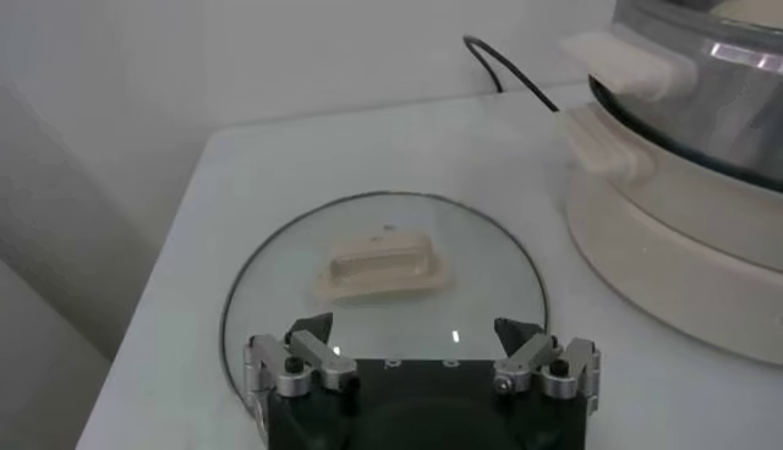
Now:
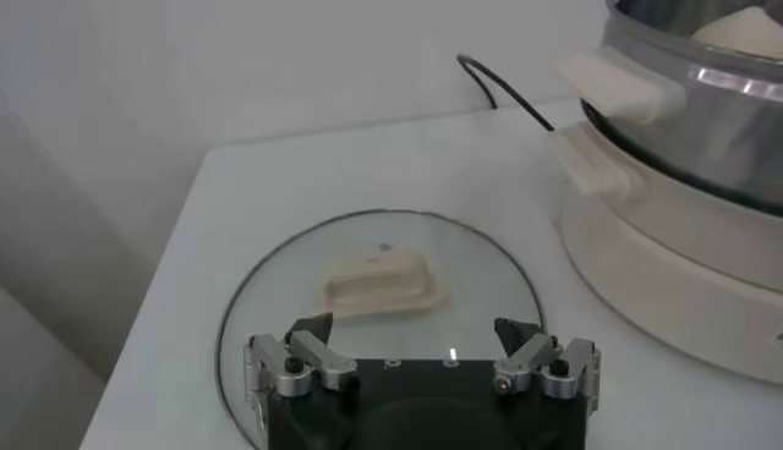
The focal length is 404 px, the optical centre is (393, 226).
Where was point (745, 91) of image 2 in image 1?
[760, 66]
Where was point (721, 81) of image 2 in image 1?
[735, 56]
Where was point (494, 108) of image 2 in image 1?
[501, 91]
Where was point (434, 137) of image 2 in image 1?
[439, 120]
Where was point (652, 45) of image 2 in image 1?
[664, 20]
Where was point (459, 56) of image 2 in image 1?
[465, 37]
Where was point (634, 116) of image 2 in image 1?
[643, 93]
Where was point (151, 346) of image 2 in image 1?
[156, 324]
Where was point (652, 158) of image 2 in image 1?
[661, 137]
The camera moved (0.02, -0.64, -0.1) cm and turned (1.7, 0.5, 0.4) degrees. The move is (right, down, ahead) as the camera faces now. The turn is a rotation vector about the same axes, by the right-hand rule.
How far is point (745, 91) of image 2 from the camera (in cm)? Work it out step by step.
In image 1: (760, 66)
Lens distortion: small
Without the rotation = (760, 66) rotated by (-1.7, -0.5, -0.4) degrees = (749, 78)
Parallax in y = 78 - 91 = -13 px
Pixels from centre = 78 - 226 = -148 px
Depth = (focal length * move down - pixels from centre * move ahead) / parallax = (404 * (-0.64) - (-148) * (-0.1)) / (-13) = (-258.56 - 14.8) / (-13) = -273.36 / (-13) = 21.0 cm
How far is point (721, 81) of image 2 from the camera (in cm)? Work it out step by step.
In image 1: (735, 56)
Lens distortion: small
Without the rotation = (735, 56) rotated by (-1.7, -0.5, -0.4) degrees = (724, 69)
Parallax in y = 69 - 81 = -12 px
Pixels from centre = 69 - 226 = -157 px
Depth = (focal length * move down - pixels from centre * move ahead) / parallax = (404 * (-0.64) - (-157) * (-0.1)) / (-12) = (-258.56 - 15.7) / (-12) = -274.26 / (-12) = 22.9 cm
